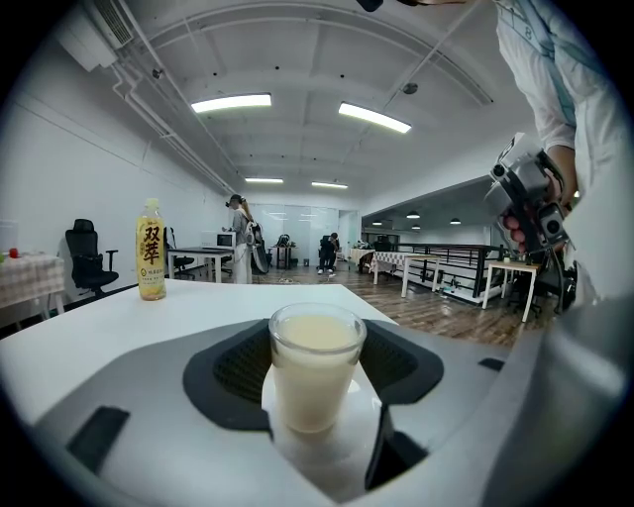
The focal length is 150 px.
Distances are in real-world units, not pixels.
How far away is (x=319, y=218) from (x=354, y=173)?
210.4cm

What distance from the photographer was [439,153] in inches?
89.62

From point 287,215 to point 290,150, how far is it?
2.278m

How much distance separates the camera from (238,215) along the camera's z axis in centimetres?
202.3

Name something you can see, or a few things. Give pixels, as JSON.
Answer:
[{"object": "cup", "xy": [317, 371]}]

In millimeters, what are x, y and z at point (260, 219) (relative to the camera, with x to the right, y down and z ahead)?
(-2099, -1168, 5309)

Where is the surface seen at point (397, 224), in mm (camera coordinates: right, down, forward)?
(3372, -1098, 5722)

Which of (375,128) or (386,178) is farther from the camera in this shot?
(386,178)

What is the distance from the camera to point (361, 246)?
473.6 cm

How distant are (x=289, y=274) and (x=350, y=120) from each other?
4177 mm

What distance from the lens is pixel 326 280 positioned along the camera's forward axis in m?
3.610

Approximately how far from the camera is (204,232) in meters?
1.885

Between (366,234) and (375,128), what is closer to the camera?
(375,128)

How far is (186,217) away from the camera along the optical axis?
3.058 m

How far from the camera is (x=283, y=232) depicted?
5.486 meters

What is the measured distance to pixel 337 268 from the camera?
5253 mm

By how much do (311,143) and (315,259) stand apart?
3.984 metres

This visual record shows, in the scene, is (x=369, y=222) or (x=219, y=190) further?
(x=369, y=222)
